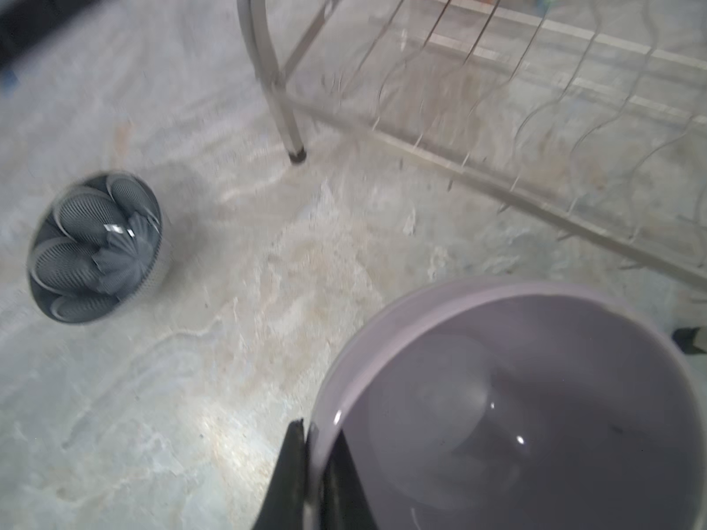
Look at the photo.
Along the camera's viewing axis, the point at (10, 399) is 234 mm out.
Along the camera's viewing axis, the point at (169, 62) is 318 mm out.
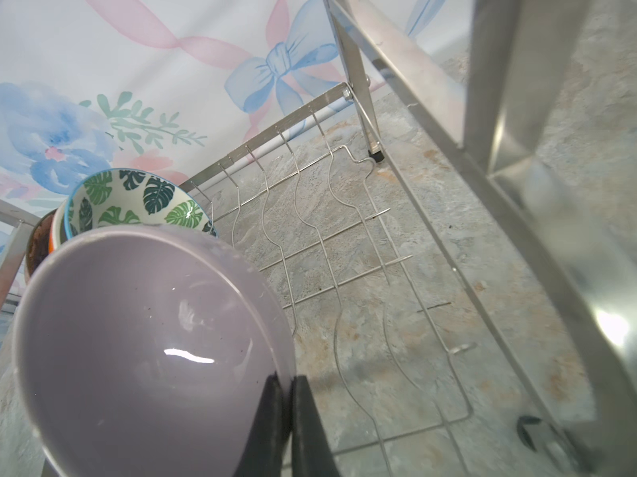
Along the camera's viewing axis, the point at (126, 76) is 272 mm out.
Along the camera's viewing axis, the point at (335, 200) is 284 mm out.
